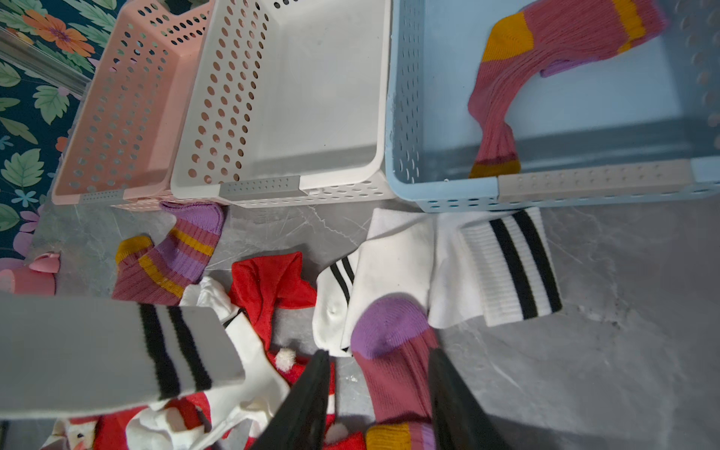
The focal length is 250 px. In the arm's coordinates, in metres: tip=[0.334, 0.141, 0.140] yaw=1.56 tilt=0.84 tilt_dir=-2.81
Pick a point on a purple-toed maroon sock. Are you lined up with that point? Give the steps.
Purple-toed maroon sock: pixel (390, 331)
Going straight down, the gripper lands at: (424, 333)
Error right in the picture ≈ -0.027 m
Error up in the picture ≈ 0.001 m
Picture right, in the arm's axes = (cos(yaw), sin(yaw)) = (cos(1.56), sin(1.56)) = (0.011, 1.000)
Picture up, in the arm's axes = (-sin(yaw), cos(yaw)) = (-1.000, 0.011)
Move = error right * picture right + error up * picture up = -0.027 * (0.011, 1.000) + 0.001 * (-1.000, 0.011) = (-0.001, -0.027) m
New position = tip + move = (0.334, 0.141) + (-0.001, -0.027) = (0.333, 0.114) m
Distance to move = sqrt((-0.001)^2 + (-0.027)^2) = 0.027 m
Lined up (within 0.02 m)? 0.027 >= 0.02, so no
